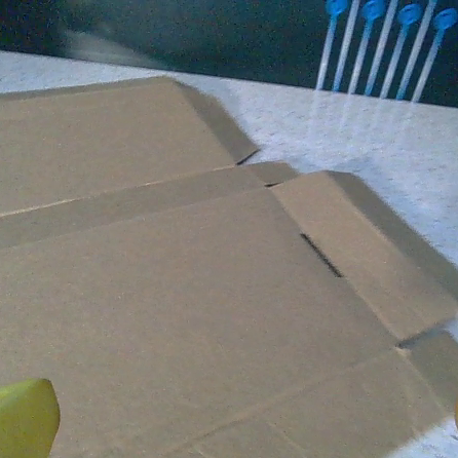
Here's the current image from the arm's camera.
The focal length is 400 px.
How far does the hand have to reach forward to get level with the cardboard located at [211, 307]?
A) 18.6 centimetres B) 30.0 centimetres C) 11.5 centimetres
C
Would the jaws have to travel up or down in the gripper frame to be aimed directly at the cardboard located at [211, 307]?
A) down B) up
A
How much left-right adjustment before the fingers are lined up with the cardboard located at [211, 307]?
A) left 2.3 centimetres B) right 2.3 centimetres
A
